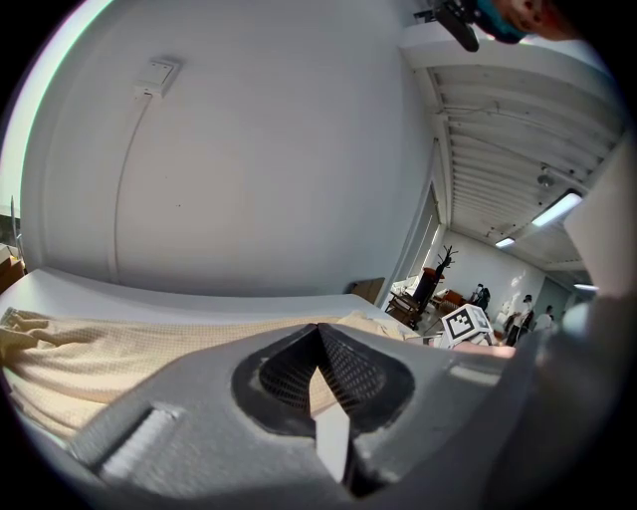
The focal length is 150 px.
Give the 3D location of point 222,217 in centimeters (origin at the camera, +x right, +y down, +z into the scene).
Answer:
(-26.1, -9.4, 36.9)

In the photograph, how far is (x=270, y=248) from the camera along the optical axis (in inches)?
19.64

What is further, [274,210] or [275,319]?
[274,210]

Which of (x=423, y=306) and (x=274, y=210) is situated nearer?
(x=274, y=210)

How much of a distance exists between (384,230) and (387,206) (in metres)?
0.178

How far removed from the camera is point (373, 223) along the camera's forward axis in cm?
88.3

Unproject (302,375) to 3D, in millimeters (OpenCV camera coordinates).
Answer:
(-10, 82, 83)

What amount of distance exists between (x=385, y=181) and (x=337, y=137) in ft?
1.507

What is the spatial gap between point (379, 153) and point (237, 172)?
719 millimetres

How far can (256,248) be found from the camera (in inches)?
18.34

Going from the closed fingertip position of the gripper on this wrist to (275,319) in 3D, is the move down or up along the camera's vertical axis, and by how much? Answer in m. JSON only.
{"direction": "down", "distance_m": 0.121}

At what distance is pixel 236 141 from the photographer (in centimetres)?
31.7

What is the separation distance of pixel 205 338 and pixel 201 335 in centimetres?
1.1

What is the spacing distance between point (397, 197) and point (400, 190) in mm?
67

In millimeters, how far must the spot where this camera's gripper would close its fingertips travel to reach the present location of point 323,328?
13

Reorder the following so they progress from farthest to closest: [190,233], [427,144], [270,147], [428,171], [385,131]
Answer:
[428,171]
[427,144]
[385,131]
[270,147]
[190,233]

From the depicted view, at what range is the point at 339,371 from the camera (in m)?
0.078

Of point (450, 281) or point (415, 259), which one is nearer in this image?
point (415, 259)

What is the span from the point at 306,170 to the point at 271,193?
15.0 cm

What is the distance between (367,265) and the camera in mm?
1033

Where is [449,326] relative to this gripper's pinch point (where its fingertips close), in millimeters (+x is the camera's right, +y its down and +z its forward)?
(265, 101, 119)

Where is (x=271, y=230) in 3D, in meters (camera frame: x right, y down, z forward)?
(-0.151, -0.069, 0.480)

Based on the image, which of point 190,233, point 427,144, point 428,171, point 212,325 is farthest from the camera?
point 428,171

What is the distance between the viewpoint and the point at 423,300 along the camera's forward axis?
9.243ft

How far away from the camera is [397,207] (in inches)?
41.24

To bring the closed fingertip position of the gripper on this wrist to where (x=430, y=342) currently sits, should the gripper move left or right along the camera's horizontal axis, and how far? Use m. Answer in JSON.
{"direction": "right", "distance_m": 0.247}

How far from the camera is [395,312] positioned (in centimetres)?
182.6
